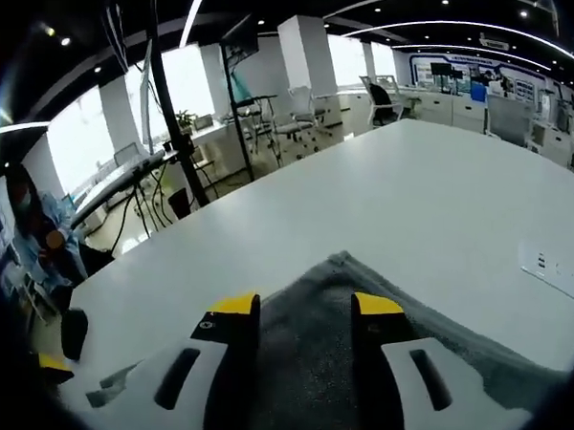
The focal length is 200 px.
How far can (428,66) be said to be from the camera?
3.834m

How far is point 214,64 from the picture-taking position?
3220 millimetres

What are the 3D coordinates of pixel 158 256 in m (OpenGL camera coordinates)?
(-0.201, -0.067, -0.264)

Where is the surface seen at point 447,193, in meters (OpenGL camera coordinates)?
(0.238, 0.029, -0.231)

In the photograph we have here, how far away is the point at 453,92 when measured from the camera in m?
3.006

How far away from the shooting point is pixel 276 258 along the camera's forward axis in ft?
0.710

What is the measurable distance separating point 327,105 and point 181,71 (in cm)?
310.1

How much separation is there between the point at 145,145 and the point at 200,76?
4.242 m

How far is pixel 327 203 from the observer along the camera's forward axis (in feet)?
0.923

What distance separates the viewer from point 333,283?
16.1 cm

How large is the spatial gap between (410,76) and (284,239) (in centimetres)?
767.9

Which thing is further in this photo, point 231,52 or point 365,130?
point 365,130

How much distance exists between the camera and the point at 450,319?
0.345ft

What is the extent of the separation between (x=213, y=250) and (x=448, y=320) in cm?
26.8

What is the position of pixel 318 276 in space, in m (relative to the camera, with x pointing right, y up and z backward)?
(0.027, -0.054, -0.169)

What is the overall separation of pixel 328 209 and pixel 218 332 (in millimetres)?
226

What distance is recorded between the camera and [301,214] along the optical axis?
0.274 m

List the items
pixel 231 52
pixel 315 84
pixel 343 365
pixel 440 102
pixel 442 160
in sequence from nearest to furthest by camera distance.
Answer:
1. pixel 343 365
2. pixel 442 160
3. pixel 231 52
4. pixel 440 102
5. pixel 315 84

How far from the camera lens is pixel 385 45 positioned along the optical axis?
4258 millimetres

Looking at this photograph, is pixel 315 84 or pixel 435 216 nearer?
pixel 435 216

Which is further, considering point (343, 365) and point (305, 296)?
point (305, 296)

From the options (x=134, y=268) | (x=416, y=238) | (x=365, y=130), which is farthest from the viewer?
(x=365, y=130)

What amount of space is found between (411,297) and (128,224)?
3.293 m
